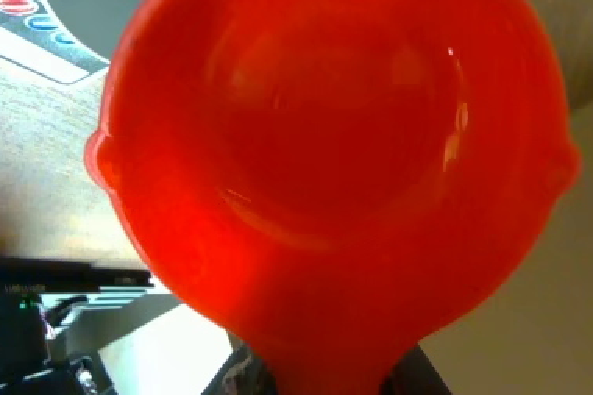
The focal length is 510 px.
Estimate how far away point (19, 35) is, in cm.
22.6
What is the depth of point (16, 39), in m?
0.228
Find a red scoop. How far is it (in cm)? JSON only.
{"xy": [333, 156], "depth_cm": 8.9}
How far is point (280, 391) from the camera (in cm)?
7.1
